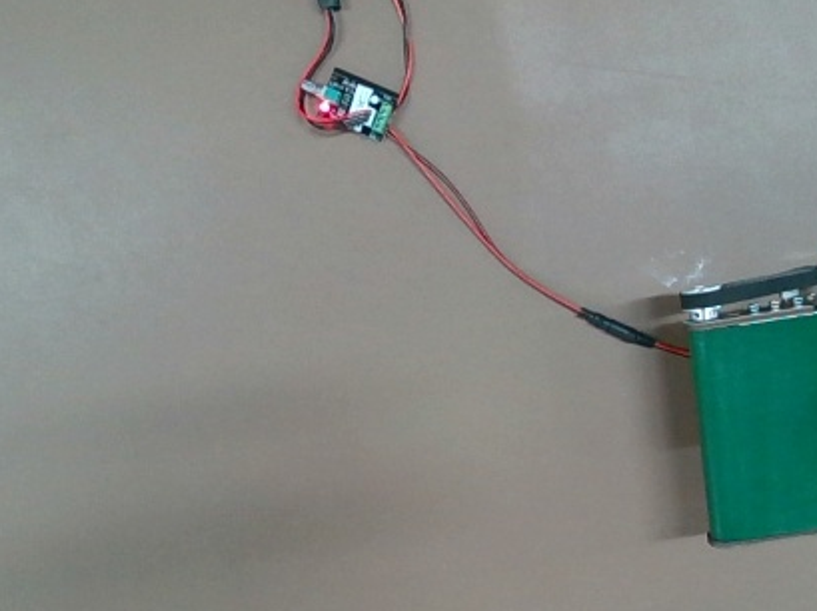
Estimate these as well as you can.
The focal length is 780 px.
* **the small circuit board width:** 3.5 centimeters
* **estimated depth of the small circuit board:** 53.8 centimeters
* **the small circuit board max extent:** 5.0 centimeters
